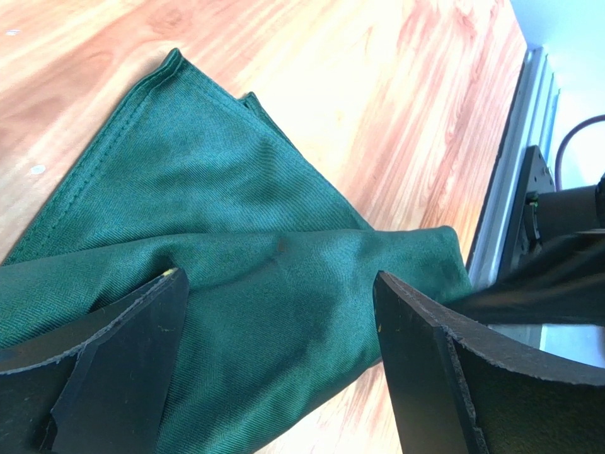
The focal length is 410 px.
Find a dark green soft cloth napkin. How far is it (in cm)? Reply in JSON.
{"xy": [249, 237], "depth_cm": 18.2}
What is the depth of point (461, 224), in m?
0.33
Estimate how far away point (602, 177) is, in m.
0.36
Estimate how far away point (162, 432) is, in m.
0.14
